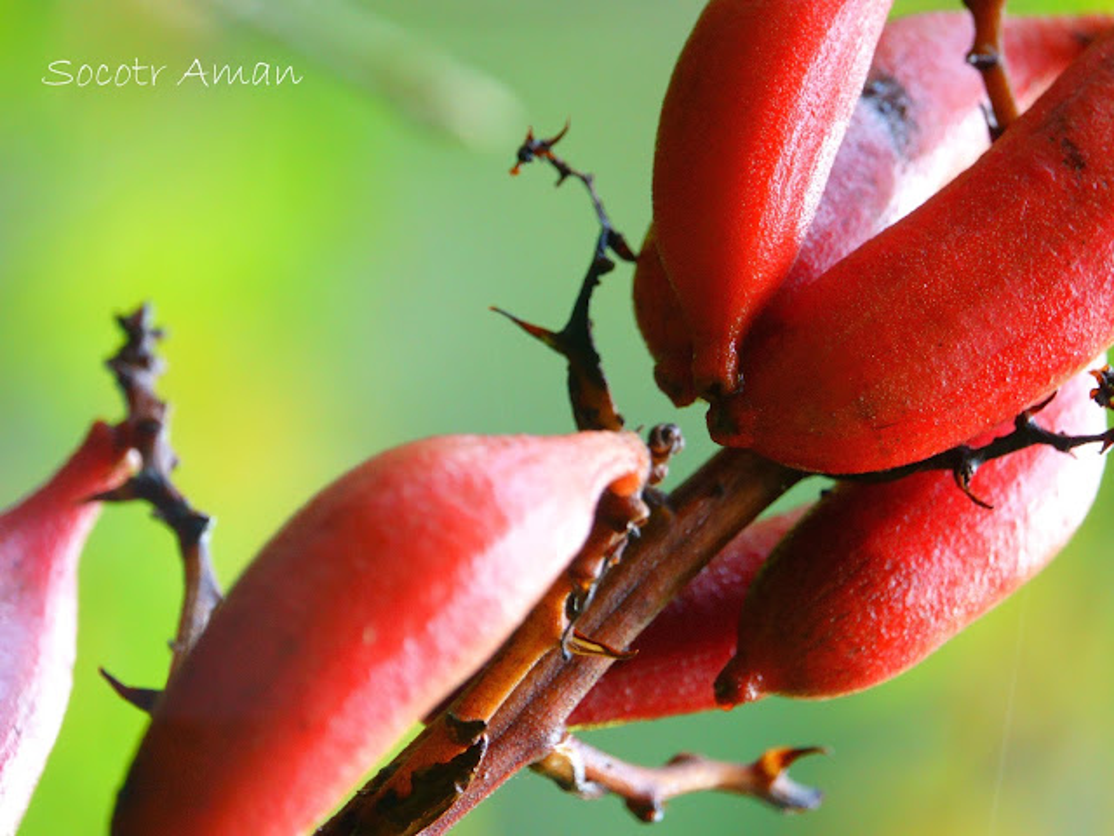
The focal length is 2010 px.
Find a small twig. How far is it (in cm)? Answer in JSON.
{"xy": [159, 479], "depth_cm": 23.9}
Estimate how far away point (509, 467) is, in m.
0.19
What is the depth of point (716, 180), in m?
0.21
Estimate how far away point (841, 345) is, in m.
0.20
